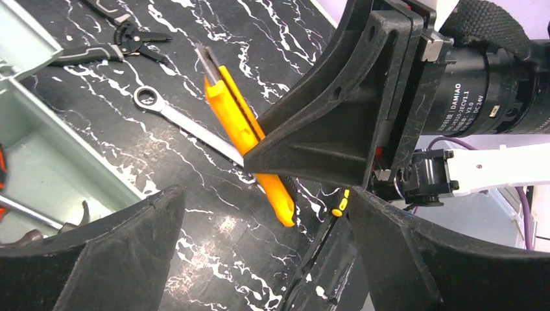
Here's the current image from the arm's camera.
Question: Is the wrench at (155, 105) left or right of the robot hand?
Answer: I'm going with left.

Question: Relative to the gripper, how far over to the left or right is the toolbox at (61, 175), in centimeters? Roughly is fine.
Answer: Something like 23 centimeters to the left.

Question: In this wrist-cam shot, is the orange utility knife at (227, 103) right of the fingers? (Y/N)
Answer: N

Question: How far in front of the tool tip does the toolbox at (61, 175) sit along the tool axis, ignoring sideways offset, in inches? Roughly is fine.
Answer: Estimated 4 inches.

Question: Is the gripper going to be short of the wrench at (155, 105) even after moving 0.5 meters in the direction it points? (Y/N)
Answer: N

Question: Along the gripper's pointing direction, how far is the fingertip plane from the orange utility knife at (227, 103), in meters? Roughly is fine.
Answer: 0.05 meters or so.

